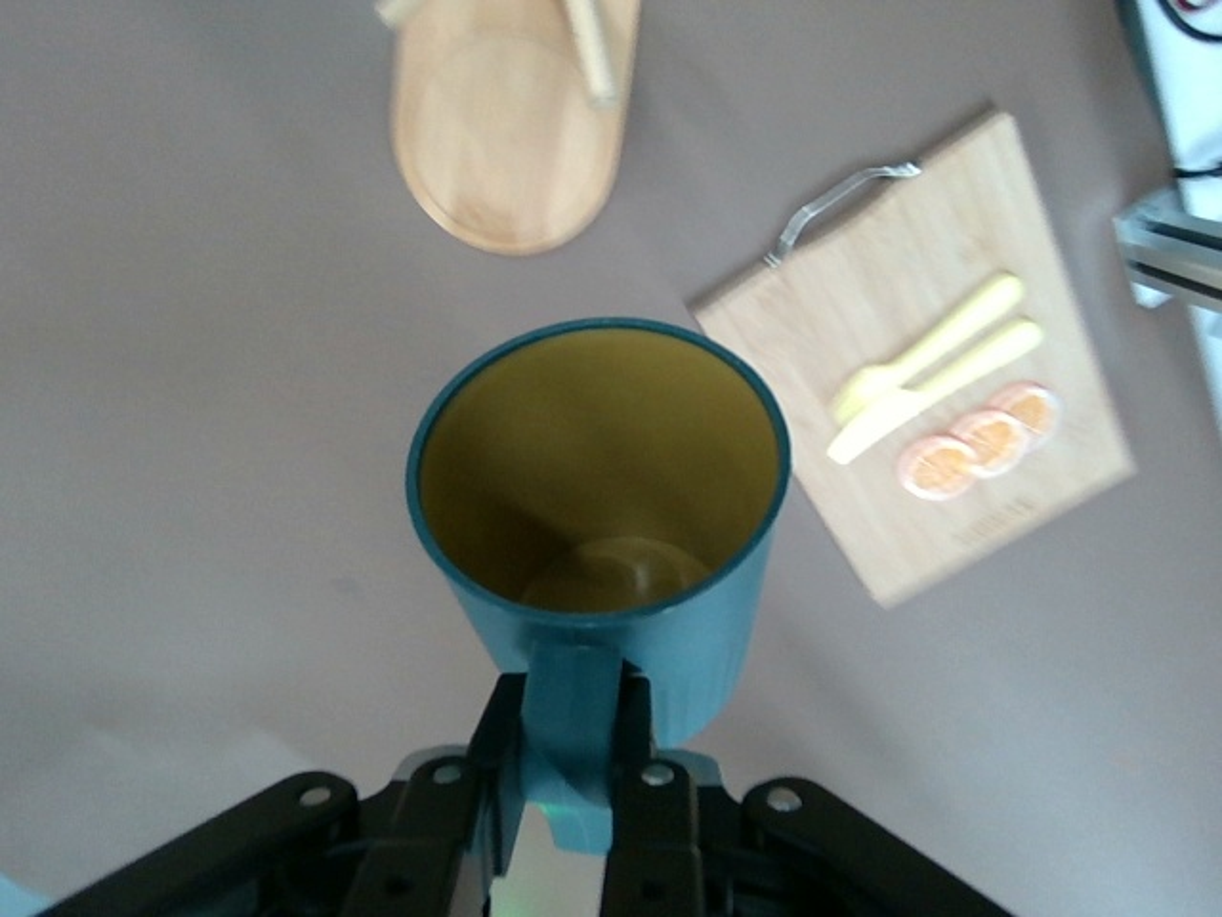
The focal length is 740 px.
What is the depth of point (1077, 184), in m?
0.516
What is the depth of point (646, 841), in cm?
9.5
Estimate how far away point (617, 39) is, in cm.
43.8
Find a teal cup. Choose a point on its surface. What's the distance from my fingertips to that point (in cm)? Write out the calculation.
Where the fingertips would meet: at (570, 746), depth ≈ 16.4 cm
Teal cup: at (600, 467), depth ≈ 21.6 cm
Forward = object depth − fingertip depth = 21.6 − 16.4 = 5.2 cm
Right of the fingertips ≈ 0.5 cm
Down from the fingertips ≈ -6.2 cm
Total distance = √(forward² + right² + down²) = √(5.2² + 0.5² + (-6.2)²) = 8.1 cm
